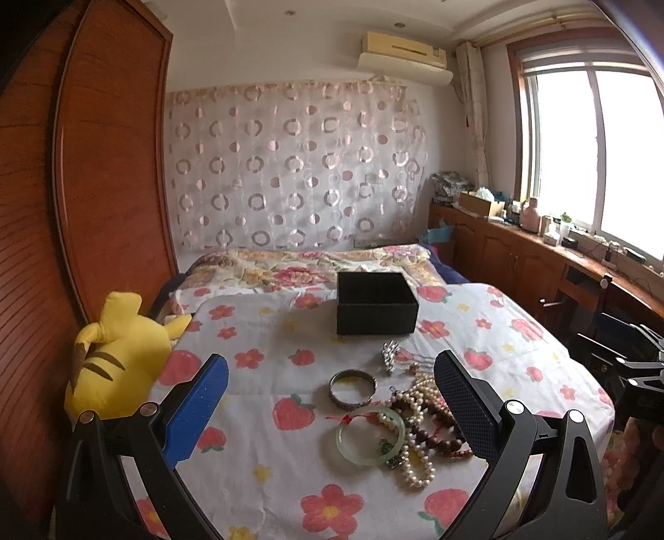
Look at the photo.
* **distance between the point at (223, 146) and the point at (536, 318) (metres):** 2.4
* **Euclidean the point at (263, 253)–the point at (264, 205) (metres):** 0.7
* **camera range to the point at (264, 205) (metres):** 2.0
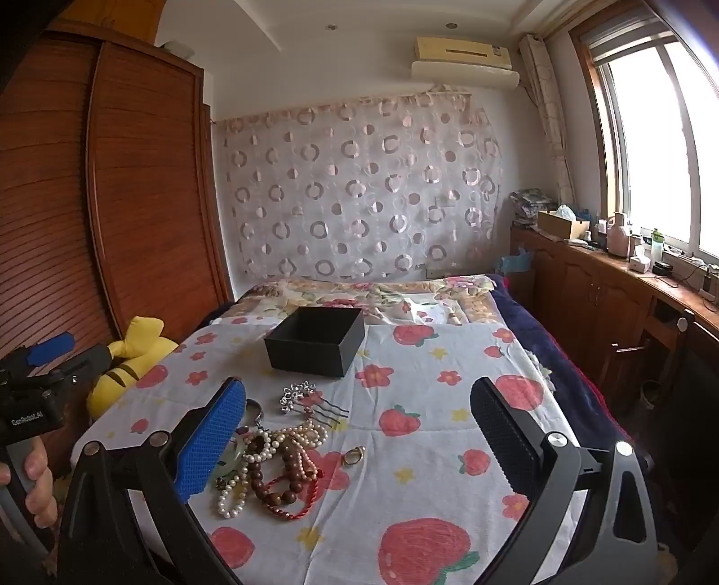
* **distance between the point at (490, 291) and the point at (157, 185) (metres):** 1.6
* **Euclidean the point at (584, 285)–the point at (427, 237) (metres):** 1.3
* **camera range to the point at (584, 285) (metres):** 1.1
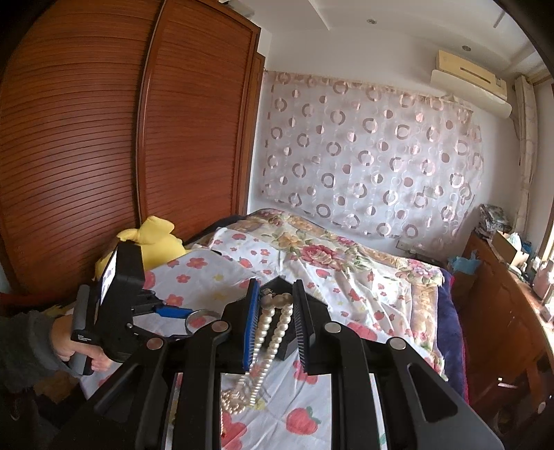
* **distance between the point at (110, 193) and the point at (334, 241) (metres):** 1.3
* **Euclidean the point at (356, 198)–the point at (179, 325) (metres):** 1.9
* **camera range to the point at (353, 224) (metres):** 2.1
